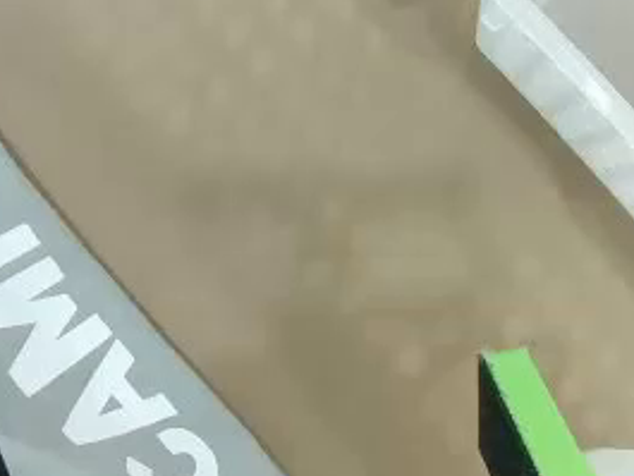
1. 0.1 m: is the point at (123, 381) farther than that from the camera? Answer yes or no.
Yes
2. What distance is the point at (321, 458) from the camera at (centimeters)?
Approximately 24.4 cm
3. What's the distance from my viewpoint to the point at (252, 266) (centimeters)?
Approximately 24.6 cm
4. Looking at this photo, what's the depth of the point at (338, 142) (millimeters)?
Approximately 246 mm
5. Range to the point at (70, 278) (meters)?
Approximately 0.230 m
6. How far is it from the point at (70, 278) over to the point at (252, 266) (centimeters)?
Approximately 5.1 cm
